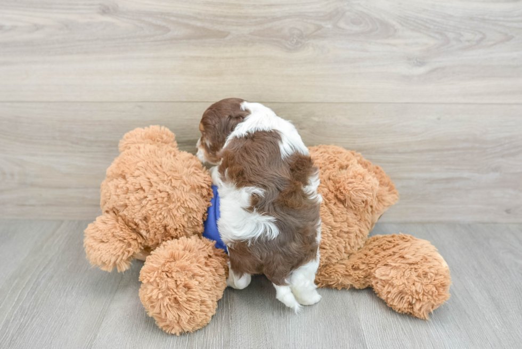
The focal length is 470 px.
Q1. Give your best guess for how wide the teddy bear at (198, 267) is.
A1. 260 millimeters

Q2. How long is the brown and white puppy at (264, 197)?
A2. 256 millimeters

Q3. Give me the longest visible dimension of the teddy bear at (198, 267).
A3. 445 millimeters

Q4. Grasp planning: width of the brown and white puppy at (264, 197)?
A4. 118 millimeters

